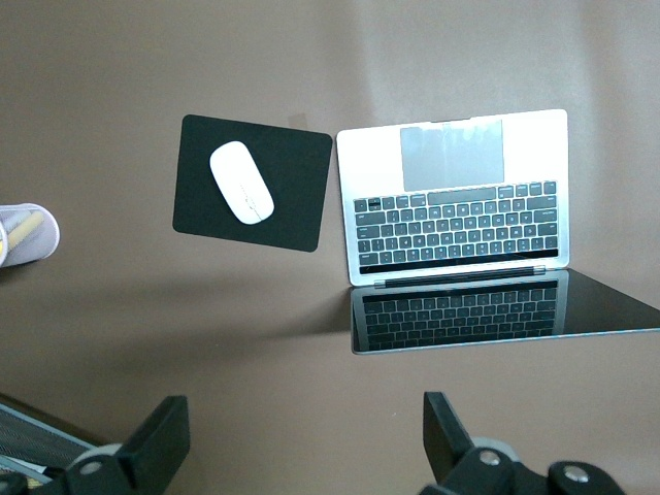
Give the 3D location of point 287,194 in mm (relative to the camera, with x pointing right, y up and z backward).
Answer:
(-63, 79, -547)

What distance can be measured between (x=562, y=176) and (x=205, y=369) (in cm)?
56.7

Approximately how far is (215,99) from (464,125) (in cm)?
33.4

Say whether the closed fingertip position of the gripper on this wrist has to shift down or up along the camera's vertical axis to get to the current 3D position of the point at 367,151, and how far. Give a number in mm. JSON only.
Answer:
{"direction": "up", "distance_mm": 196}

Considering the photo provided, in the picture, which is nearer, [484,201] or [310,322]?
[484,201]

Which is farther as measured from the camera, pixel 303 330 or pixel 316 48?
pixel 303 330

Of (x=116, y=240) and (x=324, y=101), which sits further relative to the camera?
(x=116, y=240)

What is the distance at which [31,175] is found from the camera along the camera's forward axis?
0.556 metres

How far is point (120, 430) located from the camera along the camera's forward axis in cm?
60.6

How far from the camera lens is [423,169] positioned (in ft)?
1.747

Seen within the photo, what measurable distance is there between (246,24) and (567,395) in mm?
681

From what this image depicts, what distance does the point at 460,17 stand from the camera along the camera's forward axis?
0.509m

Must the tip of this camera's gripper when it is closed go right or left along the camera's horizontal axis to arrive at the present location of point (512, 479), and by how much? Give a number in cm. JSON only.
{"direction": "right", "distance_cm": 5.4}

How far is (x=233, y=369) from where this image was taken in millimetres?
585

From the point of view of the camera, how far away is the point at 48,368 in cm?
59.6

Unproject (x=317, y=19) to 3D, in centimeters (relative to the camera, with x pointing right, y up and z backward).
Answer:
(-2.1, 30.3, -51.6)

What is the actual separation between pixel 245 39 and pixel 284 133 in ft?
0.428

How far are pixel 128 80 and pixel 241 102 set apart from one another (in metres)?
0.157

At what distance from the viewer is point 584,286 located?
476 mm

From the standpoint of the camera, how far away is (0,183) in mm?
559

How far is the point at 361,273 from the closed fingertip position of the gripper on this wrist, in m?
0.396

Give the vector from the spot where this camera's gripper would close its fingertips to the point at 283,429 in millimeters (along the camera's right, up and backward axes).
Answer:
(-65, -204, -432)

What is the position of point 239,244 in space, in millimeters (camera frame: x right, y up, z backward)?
(-131, 10, -560)

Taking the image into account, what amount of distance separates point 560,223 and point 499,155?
0.125 m

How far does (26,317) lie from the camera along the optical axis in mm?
585
